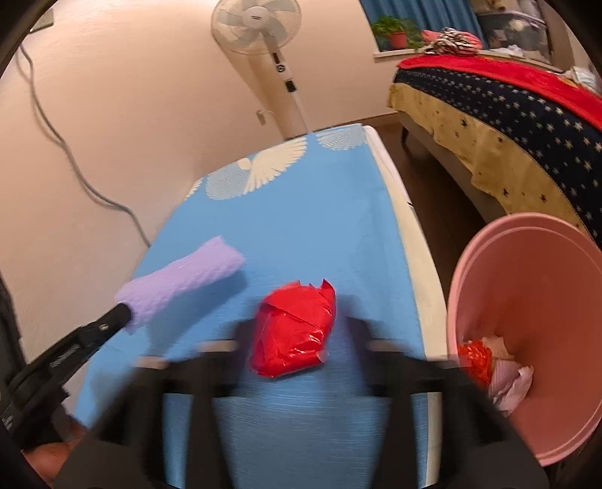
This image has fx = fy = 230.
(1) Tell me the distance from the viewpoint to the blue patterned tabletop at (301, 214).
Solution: roughly 0.296 m
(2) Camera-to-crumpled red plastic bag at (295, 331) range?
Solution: roughly 0.146 m
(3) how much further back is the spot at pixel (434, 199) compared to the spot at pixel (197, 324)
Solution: roughly 0.528 m
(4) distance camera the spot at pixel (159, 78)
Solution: roughly 0.441 m
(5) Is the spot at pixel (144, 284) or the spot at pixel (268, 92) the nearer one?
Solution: the spot at pixel (144, 284)
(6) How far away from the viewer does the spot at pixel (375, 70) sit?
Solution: roughly 1.061 m
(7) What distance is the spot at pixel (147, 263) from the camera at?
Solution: roughly 0.366 m
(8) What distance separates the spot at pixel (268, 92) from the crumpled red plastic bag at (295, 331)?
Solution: roughly 1.511 m
